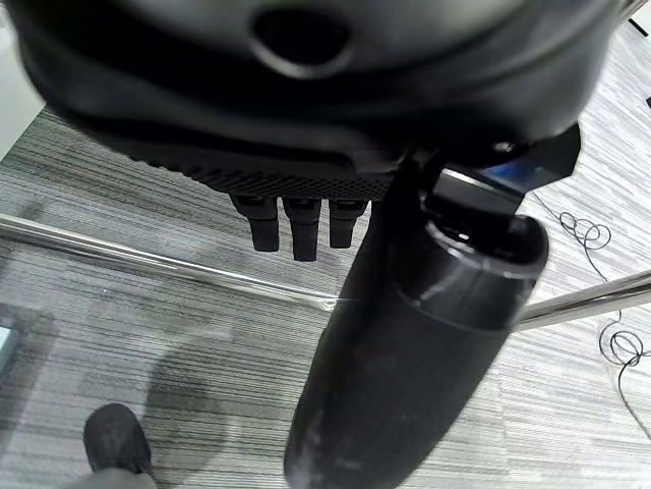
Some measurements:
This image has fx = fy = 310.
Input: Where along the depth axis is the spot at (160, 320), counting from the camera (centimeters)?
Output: Its depth is about 52.9 centimeters.
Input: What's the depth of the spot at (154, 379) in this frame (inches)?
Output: Close to 19.6 inches.
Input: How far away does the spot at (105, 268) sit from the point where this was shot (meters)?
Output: It's about 0.532 meters away.
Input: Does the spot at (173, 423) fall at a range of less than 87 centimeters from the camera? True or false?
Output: True.
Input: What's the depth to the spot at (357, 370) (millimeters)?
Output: 63 millimeters.
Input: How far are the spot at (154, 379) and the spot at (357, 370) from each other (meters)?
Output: Estimated: 0.554 meters.
